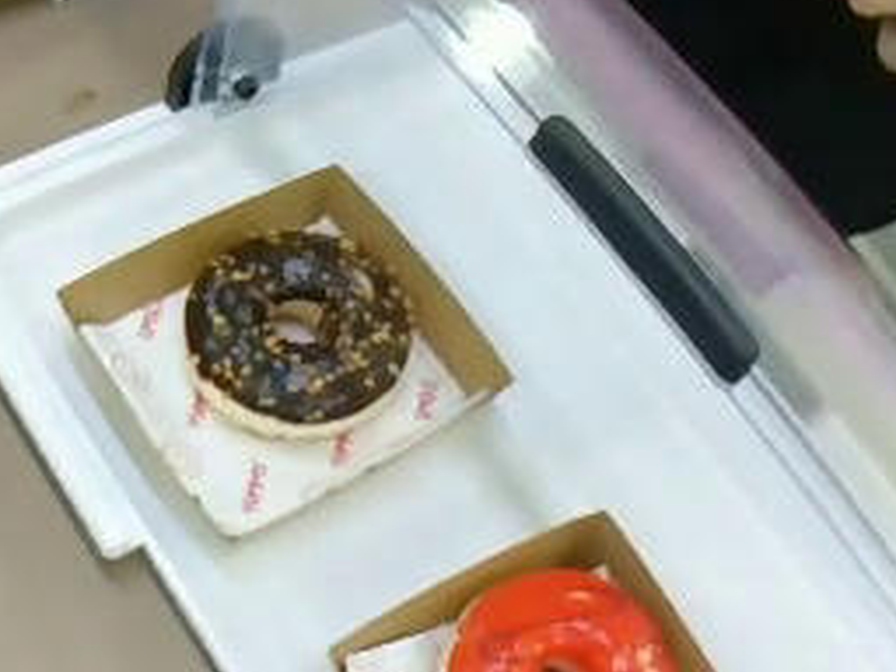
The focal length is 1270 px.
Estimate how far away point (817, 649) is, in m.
0.511
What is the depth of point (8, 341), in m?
0.491
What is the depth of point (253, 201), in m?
0.533
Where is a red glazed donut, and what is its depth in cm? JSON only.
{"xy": [561, 628], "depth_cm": 45.7}
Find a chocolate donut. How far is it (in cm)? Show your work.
Pixel: (299, 320)
Edge pixels: (187, 334), (411, 334)
Span in pixels = 411 - 187 = 224 px
Real span ≈ 9.0 cm
Distance from the camera = focal length · real span / span in pixels = 1270 · 9.0 / 224 = 51.0 cm
